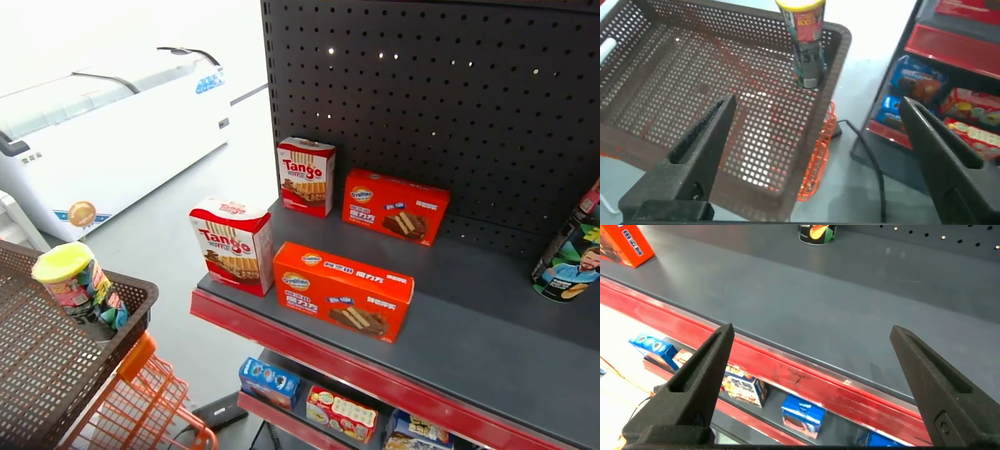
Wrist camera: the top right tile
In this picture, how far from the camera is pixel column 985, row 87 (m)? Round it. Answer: The depth is 0.58 m.
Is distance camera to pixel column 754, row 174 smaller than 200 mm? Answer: No
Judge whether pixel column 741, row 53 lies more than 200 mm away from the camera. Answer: Yes
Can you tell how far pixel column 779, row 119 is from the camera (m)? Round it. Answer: I'd say 0.41 m.
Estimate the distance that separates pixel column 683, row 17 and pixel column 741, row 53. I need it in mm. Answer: Just about 181 mm.
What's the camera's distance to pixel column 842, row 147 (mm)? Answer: Roughly 1181 mm.
